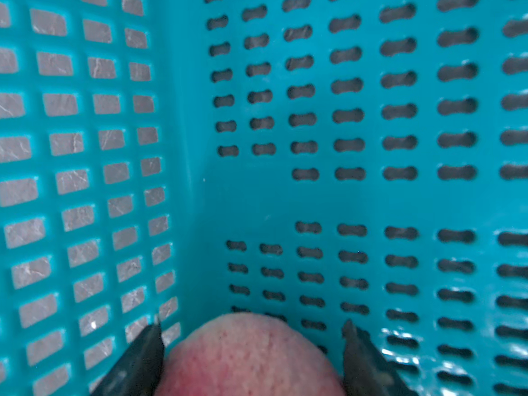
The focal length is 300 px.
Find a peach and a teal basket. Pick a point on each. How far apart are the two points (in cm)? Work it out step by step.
Peach: pixel (247, 379), depth: about 7.4 cm
Teal basket: pixel (311, 110), depth: about 10.2 cm
Difference in the image plane: about 6.9 cm
Depth difference = 10.2 - 7.4 = 2.8 cm
Total distance = sqrt(difference in the image plane^2 + depth difference^2) = sqrt(6.9^2 + 2.8^2) = 7.4 cm
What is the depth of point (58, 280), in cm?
9.0
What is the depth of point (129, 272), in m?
0.11
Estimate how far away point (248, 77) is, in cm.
10.9
